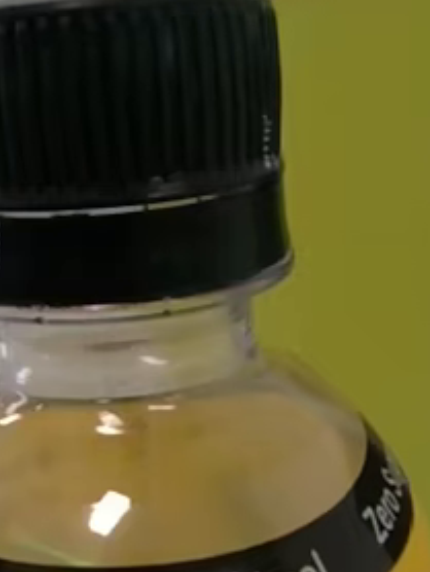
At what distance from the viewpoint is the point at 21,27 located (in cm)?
7.8

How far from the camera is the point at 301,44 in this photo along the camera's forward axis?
0.861ft

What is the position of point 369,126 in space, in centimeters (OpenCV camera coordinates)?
(4.7, -4.9, 26.7)

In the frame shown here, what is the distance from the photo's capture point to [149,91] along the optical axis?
0.08 metres

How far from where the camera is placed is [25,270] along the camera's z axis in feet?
0.27

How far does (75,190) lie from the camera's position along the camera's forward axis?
0.08 metres

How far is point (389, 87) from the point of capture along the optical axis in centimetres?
26.1

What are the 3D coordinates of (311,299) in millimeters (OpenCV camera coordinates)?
(33, 5, 294)

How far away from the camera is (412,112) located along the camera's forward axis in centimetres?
26.3

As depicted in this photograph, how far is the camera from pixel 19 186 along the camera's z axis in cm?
8.2

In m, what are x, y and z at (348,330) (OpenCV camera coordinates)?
(0.046, 0.016, 0.293)

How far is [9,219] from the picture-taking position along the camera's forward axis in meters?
0.08
